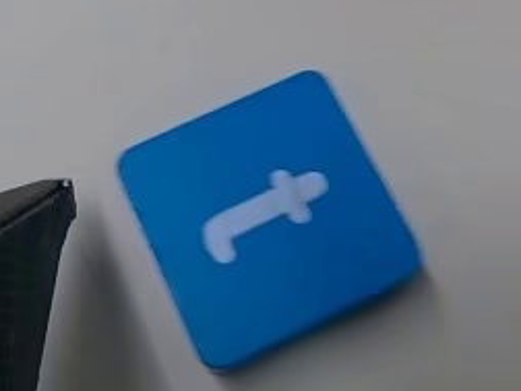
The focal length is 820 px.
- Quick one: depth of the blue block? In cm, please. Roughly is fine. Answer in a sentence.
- The blue block sits about 11 cm away.
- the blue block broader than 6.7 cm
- No.
